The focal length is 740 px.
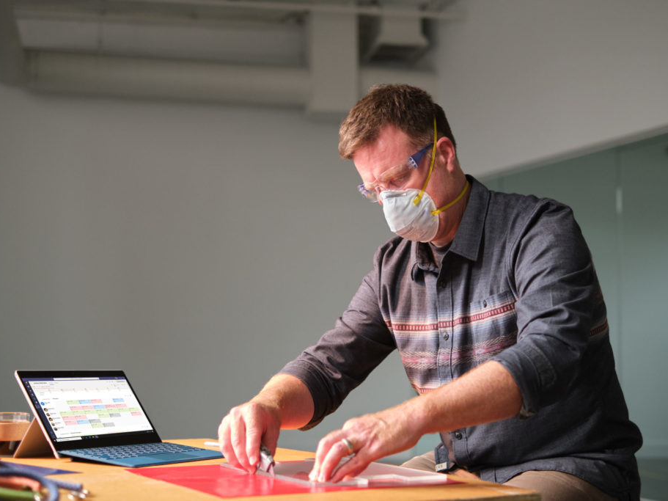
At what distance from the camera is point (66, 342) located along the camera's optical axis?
594cm

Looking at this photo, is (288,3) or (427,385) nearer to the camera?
(427,385)

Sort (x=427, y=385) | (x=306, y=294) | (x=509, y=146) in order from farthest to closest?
(x=306, y=294), (x=509, y=146), (x=427, y=385)

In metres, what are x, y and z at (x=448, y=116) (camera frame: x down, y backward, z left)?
(-1.13, -6.25, -0.96)

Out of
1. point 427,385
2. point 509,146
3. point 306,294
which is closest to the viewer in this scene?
point 427,385

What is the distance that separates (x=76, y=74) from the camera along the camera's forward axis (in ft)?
18.9

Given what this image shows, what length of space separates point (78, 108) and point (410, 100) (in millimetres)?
4737

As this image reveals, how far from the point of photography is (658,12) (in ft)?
13.4

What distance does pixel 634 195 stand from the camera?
4.28 m

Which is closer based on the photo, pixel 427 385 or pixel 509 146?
pixel 427 385

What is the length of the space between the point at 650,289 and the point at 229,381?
3.46m

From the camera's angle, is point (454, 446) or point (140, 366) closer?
point (454, 446)

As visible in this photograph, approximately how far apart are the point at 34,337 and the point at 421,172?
4.75 m

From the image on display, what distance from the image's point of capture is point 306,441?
6297 millimetres

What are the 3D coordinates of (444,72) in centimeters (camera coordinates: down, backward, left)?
(-155, -647, -96)

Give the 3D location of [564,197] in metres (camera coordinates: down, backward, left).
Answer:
(-0.35, -4.86, -1.51)

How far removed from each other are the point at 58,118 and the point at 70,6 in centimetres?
94

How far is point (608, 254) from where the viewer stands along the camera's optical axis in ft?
14.7

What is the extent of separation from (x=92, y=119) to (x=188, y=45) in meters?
1.05

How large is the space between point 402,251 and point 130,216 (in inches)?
175

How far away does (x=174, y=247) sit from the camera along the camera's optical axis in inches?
244

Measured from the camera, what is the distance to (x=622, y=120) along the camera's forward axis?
4.33m

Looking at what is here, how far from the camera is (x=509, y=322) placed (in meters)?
1.75
